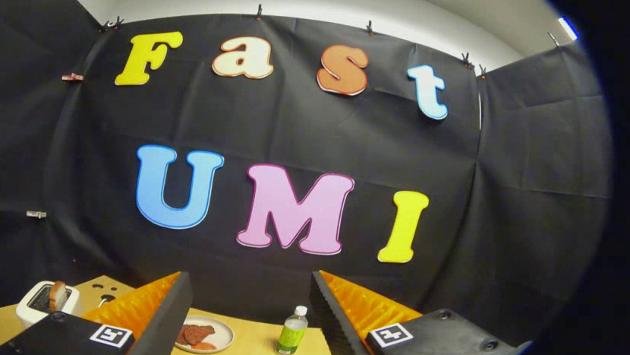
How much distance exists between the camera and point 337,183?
797mm

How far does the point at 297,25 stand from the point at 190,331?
4.226 feet

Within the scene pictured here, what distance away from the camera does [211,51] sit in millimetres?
792

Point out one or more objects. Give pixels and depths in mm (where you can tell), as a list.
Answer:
- small green bottle (291, 332): 508 mm
- white toaster (41, 302)

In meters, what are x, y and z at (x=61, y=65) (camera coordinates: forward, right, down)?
(0.562, -1.118, -0.619)

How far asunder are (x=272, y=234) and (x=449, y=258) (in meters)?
0.71

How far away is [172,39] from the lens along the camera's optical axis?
0.78 m

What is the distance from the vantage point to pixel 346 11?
3.175 feet

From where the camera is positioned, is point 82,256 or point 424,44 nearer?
point 82,256

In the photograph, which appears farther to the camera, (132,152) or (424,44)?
(424,44)

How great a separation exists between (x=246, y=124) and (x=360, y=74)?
18.63 inches

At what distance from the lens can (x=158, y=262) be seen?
70.9 centimetres

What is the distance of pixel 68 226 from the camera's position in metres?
0.65

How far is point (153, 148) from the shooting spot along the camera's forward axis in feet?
2.40

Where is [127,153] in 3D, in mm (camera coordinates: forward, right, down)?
(720, -680, -101)

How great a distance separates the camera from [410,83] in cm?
86.8

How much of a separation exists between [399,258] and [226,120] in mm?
815

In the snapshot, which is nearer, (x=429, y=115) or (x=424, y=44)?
(x=429, y=115)
